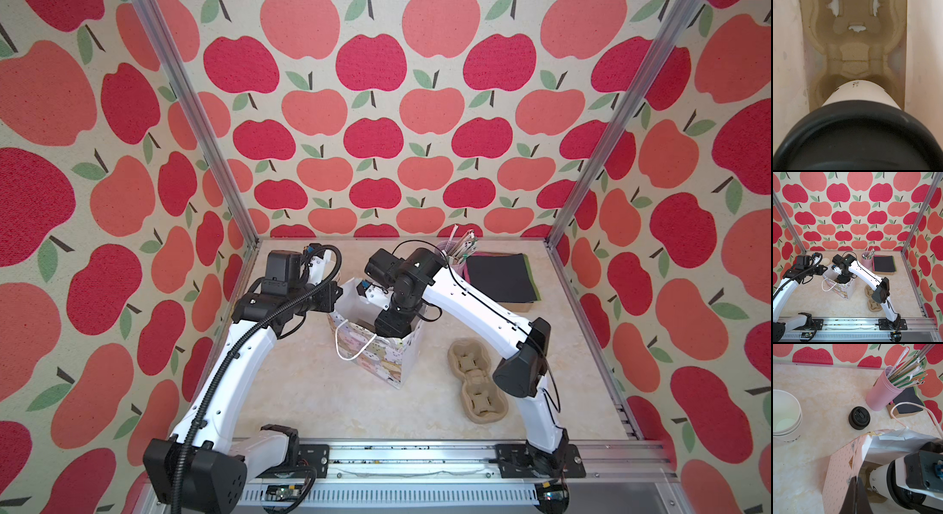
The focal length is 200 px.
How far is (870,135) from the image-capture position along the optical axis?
79 mm

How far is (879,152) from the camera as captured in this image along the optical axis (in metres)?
0.072

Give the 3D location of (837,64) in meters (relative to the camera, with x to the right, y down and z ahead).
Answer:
(-0.022, -0.021, 0.222)

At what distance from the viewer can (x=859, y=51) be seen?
0.716ft

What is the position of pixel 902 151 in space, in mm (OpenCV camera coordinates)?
(17, 23, 76)

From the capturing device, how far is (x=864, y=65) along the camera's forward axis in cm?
22.1

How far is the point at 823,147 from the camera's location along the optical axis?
0.076 meters

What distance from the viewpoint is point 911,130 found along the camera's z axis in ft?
0.271

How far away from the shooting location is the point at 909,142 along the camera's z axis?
84 mm

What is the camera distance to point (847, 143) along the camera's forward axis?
75 millimetres

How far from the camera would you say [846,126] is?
0.084 meters
